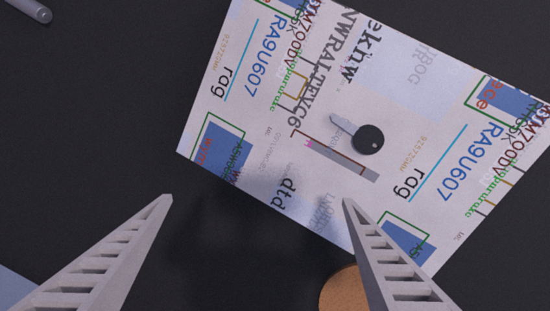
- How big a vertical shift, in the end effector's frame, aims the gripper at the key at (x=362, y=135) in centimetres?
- up: 1.4 cm
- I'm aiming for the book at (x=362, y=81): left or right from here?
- right
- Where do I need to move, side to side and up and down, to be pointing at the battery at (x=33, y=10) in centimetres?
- left: 19.8 cm, up: 8.6 cm
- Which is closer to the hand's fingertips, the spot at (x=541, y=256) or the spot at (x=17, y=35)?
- the spot at (x=541, y=256)
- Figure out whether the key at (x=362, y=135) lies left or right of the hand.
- right
